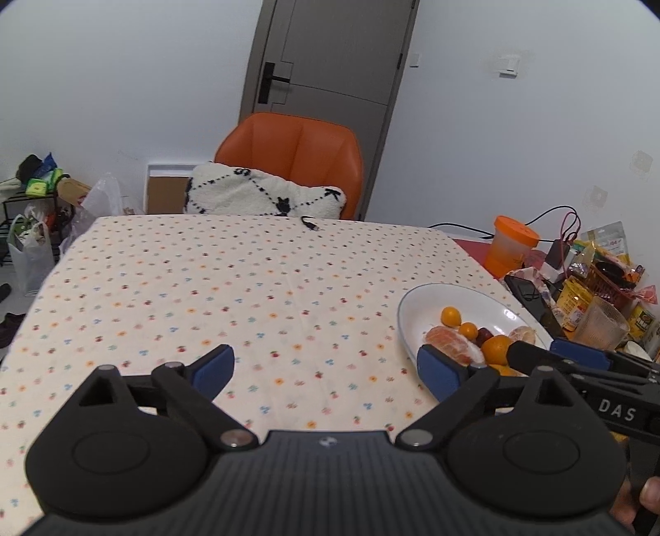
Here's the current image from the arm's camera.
<question>Work out how far the white plate at (421, 301) is from the spot at pixel (249, 521). Tell me briefly.</question>
<answer>Just about 13.5 inches.</answer>
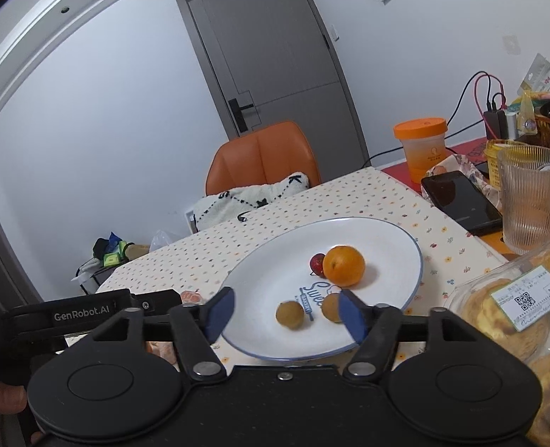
<question>Work out how far the spot at pixel (128, 181) is from the orange at (343, 265). Tell me briefly.</question>
<answer>Just about 75.4 inches.</answer>
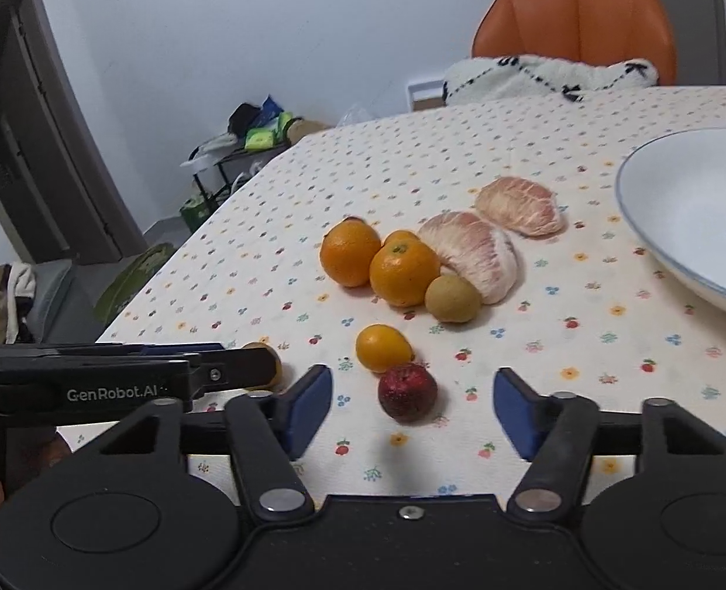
<question>Work out how far the dark red strawberry at (406, 393) is from the white bowl at (721, 188). Tell me briefly.</question>
<answer>Just about 9.9 inches.</answer>
